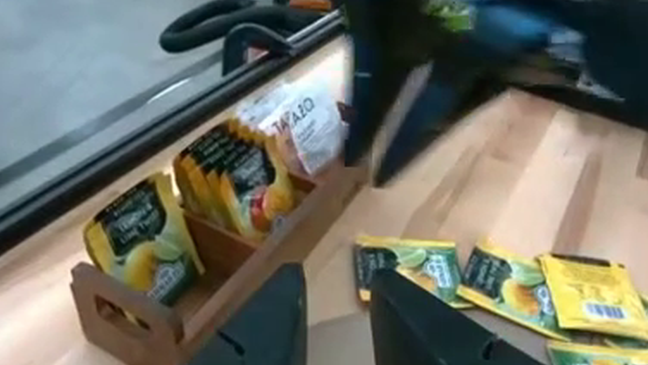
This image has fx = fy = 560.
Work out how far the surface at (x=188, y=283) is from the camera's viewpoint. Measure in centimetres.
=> Around 35.5 centimetres.
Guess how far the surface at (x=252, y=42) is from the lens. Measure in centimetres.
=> Around 60.9 centimetres.
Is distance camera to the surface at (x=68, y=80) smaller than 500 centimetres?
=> Yes.
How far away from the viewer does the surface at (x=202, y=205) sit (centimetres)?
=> Around 35.1 centimetres.
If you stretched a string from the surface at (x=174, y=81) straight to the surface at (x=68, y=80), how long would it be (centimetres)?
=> Around 42.5 centimetres.
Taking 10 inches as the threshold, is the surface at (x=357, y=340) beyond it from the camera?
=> Yes.
